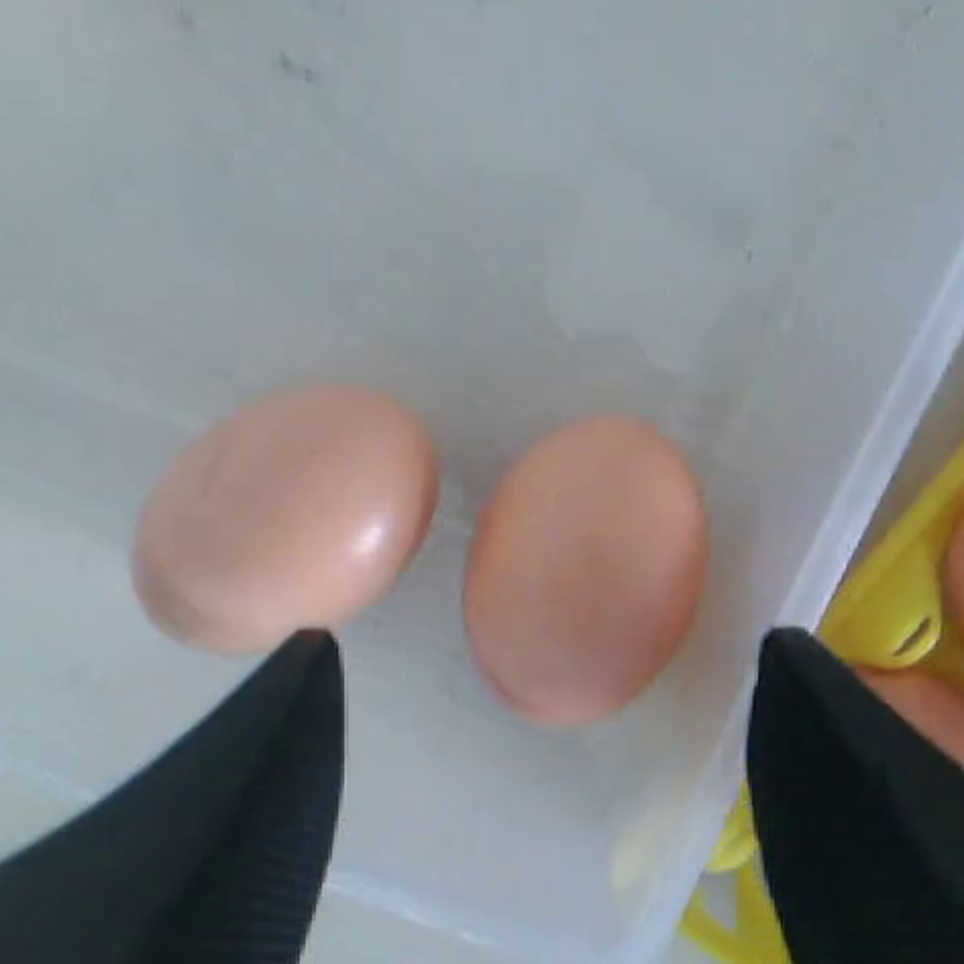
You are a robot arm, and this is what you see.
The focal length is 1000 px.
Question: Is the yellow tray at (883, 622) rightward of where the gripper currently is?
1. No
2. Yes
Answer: 2

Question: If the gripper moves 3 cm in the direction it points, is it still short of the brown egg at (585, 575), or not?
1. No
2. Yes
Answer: 2

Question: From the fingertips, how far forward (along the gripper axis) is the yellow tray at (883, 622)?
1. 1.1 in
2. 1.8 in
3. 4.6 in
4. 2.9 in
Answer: 2

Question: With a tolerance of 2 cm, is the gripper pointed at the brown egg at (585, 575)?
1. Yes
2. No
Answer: 1

